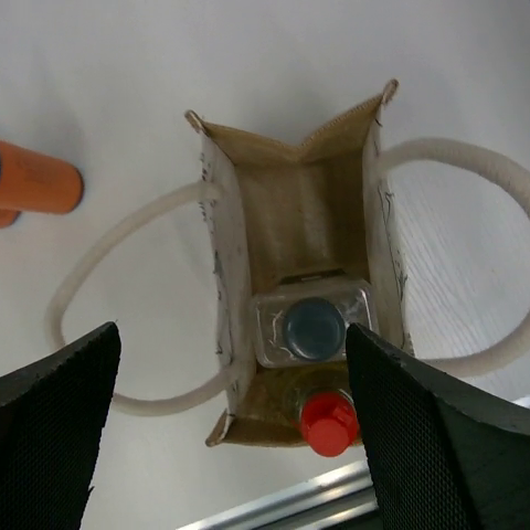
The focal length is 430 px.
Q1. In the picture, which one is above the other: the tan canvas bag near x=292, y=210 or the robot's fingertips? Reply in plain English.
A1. The tan canvas bag near x=292, y=210 appears above the robot's fingertips in the picture.

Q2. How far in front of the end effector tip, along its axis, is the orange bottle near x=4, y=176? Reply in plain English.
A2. That'd be 18.4cm.

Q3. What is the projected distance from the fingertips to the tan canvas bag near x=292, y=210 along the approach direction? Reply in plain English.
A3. 22.5cm.

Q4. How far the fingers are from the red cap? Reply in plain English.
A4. It measures 9.9cm.

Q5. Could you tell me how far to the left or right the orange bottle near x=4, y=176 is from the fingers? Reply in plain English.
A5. That's 17.6cm left.

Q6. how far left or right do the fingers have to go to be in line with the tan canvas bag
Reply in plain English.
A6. Roughly 5.2cm right for the tan canvas bag.

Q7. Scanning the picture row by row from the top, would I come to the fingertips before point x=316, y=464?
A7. Yes.

